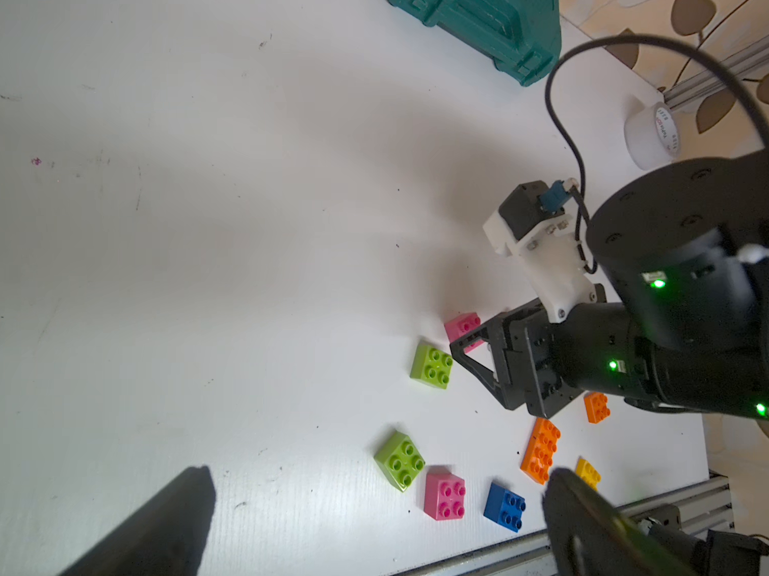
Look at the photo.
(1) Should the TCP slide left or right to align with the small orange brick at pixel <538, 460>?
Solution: right
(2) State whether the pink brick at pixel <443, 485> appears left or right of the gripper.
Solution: right
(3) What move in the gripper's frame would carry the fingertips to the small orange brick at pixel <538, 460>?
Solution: right by 18.3 cm / down by 24.3 cm / forward by 20.0 cm
